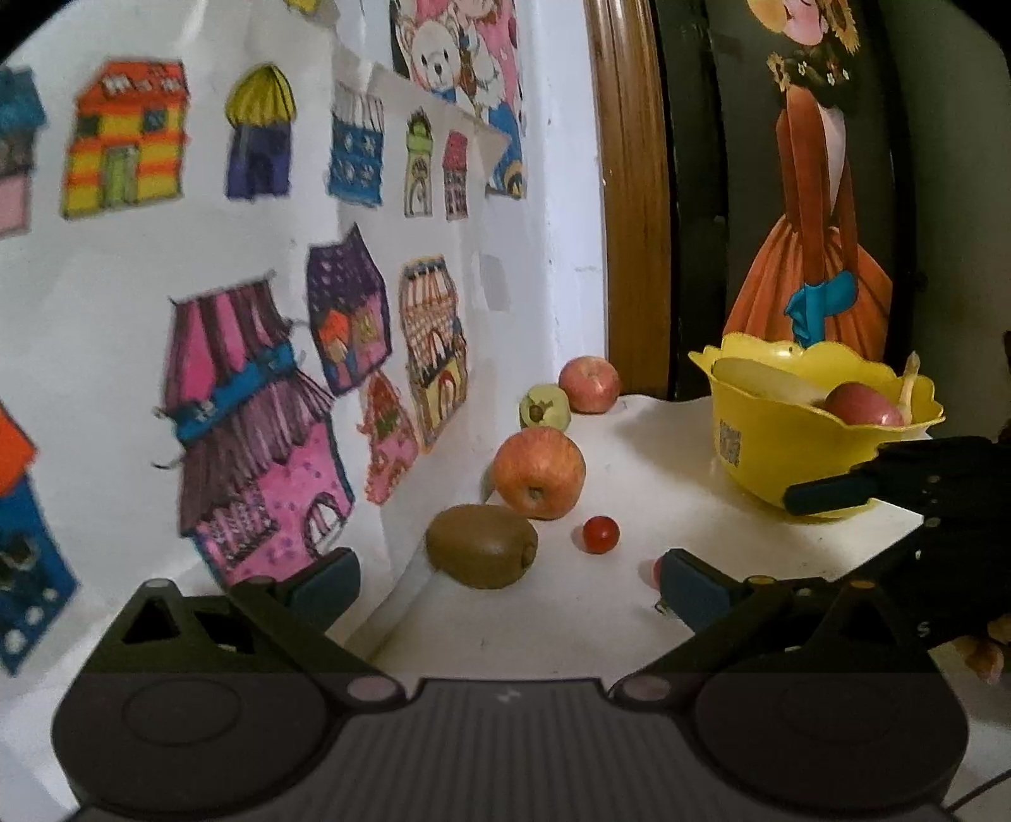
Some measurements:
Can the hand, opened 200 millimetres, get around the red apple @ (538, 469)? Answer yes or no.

yes

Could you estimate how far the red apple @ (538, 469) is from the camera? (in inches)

12.3

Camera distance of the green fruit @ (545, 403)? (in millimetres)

445

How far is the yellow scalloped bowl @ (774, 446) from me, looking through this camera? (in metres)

0.278

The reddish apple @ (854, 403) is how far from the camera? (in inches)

10.0

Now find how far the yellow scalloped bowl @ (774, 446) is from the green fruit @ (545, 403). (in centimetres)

22.3

